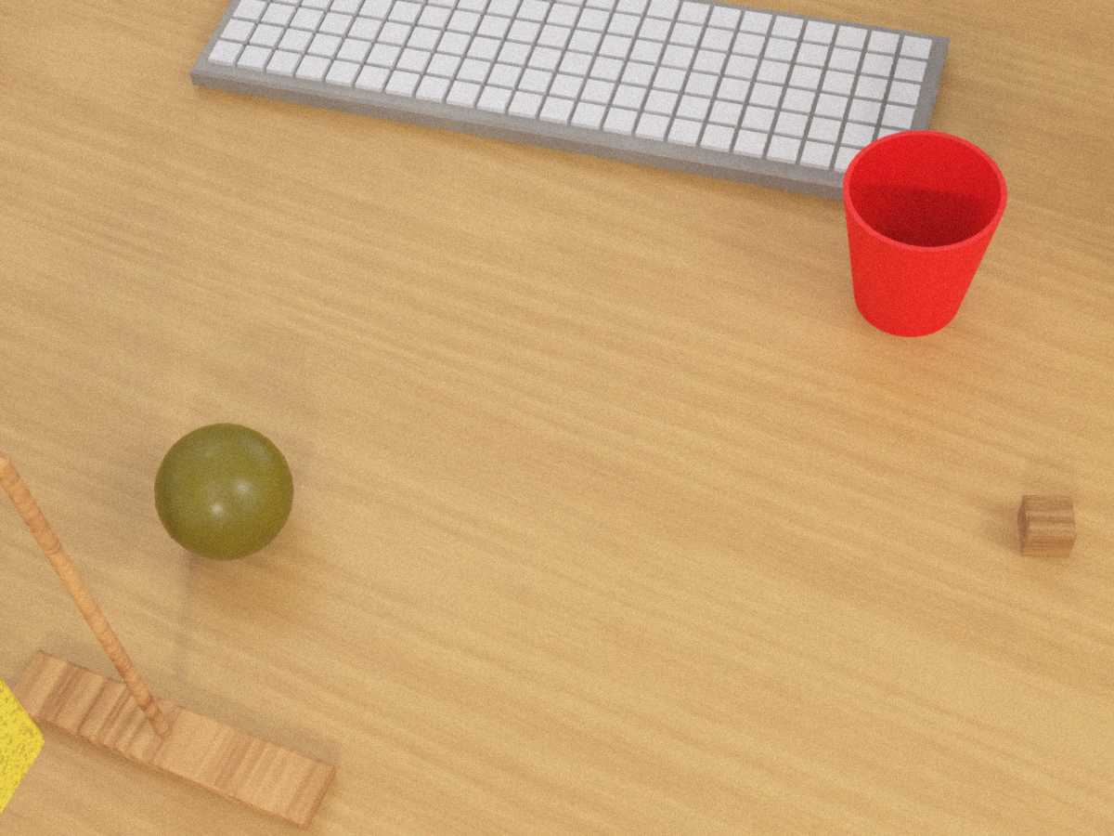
Tell me the distance from the camera to the cup at pixel column 922, row 211. 902 millimeters
For this image, determine the depth of the block at pixel column 1046, row 526. 805 millimeters
Quick check: how far is the ball at pixel column 224, row 491 from the cup at pixel column 922, row 211? 390 millimeters
checking depth order, the keyboard at pixel column 597, row 77 or the ball at pixel column 224, row 491 nearer the camera? the ball
The spot at pixel column 785, row 814 or the spot at pixel column 220, row 67: which one is farther away from the camera? the spot at pixel column 220, row 67
As seen in the photo, which lies farther from the camera: the spot at pixel column 638, row 496 or the spot at pixel column 563, row 25? the spot at pixel column 563, row 25
